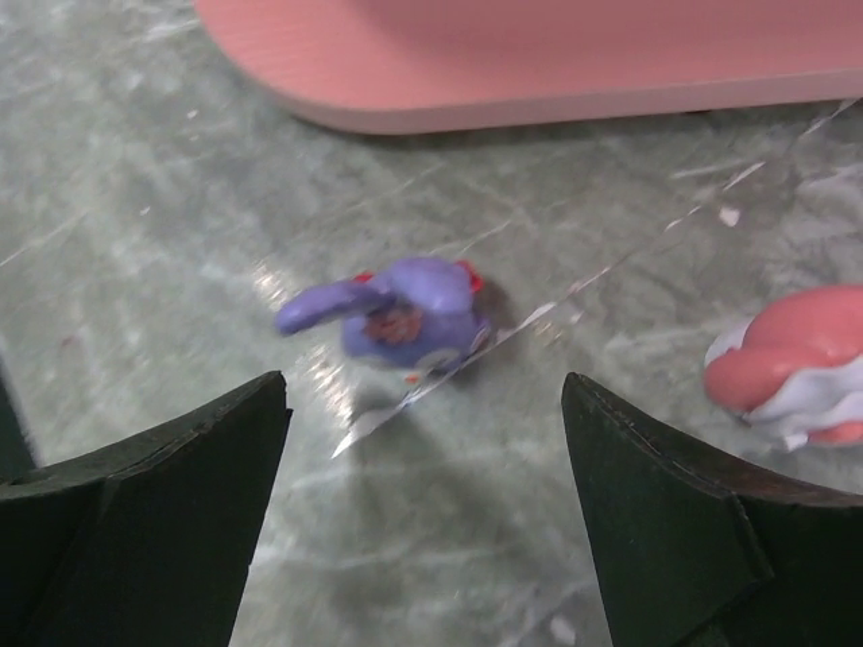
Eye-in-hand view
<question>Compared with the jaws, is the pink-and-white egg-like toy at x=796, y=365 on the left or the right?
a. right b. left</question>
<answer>a</answer>
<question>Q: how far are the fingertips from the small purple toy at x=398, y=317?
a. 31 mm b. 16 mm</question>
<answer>a</answer>
